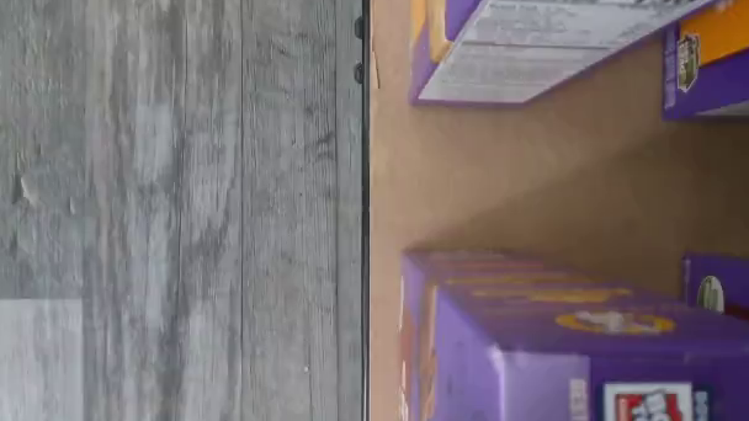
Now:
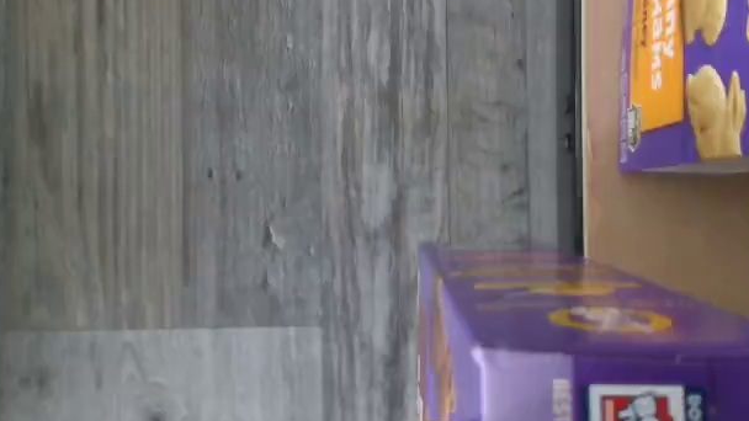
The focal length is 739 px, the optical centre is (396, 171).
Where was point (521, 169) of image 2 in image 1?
[328, 113]
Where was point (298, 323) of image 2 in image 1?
[54, 294]
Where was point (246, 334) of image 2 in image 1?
out of view
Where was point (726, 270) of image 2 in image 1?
[532, 222]
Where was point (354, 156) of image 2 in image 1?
[126, 95]
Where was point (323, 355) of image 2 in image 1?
[85, 331]
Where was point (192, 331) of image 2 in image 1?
out of view
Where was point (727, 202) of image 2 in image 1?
[535, 142]
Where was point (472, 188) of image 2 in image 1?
[269, 135]
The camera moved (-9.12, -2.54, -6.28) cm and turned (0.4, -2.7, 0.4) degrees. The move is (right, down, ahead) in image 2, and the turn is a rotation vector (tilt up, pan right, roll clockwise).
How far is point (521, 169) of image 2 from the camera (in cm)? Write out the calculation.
Match in image 1: (328, 113)
Lens distortion: small
Corrected for the turn = (328, 113) rotated by (-0.4, 2.7, -0.4) degrees = (363, 119)
Parallax in x = 363 - 521 = -158 px
Pixels from centre = 363 - 396 = -33 px
Depth = (focal length * move right - pixels from centre * move ahead) / parallax = (739 * (-9.12) - (-33) * (-6.28)) / (-158) = (-6739.68 - 207.24) / (-158) = -6946.92 / (-158) = 44.0 cm
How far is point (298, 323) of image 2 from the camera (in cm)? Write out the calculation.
Match in image 1: (54, 294)
Lens distortion: small
Corrected for the turn = (54, 294) rotated by (-0.4, 2.7, -0.4) degrees = (96, 299)
Parallax in x = 96 - 298 = -202 px
Pixels from centre = 96 - 396 = -300 px
Depth = (focal length * move right - pixels from centre * move ahead) / parallax = (739 * (-9.12) - (-300) * (-6.28)) / (-202) = (-6739.68 - 1884) / (-202) = -8623.68 / (-202) = 42.7 cm
